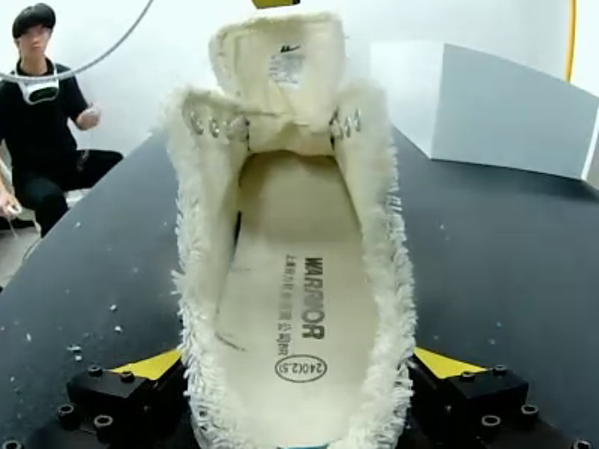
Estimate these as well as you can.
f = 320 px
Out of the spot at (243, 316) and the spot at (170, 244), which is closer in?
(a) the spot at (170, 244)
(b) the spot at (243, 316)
(b)
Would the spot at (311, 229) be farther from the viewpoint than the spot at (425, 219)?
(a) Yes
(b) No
(b)
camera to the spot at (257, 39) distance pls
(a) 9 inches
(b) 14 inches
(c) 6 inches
(c)
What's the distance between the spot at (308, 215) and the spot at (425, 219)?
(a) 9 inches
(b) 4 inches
(b)
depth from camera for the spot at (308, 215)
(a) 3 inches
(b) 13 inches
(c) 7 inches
(c)
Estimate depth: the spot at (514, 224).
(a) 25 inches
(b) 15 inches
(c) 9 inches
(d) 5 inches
(c)
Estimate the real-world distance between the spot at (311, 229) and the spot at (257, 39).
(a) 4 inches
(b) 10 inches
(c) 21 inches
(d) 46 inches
(a)
